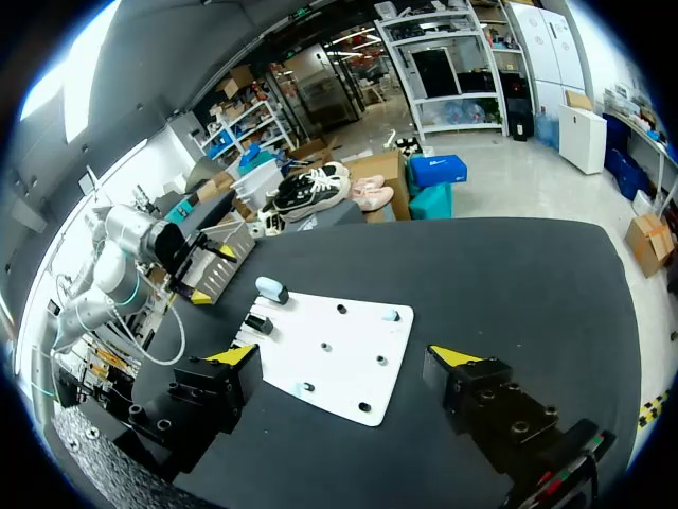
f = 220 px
Which is closer to the camera if you compare the surface at x=342, y=241 and the surface at x=277, y=362?
Answer: The surface at x=277, y=362.
I need to know which is nearer the camera, the surface at x=395, y=242 or the surface at x=354, y=440.
Answer: The surface at x=354, y=440.
Is the surface at x=288, y=247 or is the surface at x=315, y=273 the farther one from the camera?
Answer: The surface at x=288, y=247.
how far between the surface at x=288, y=247 and the surface at x=282, y=404
In cm, please.
Answer: 35.0 cm.
Please tell me the depth of the surface at x=282, y=404 as seen from the camera. In cm, please.
Answer: 26.1 cm.
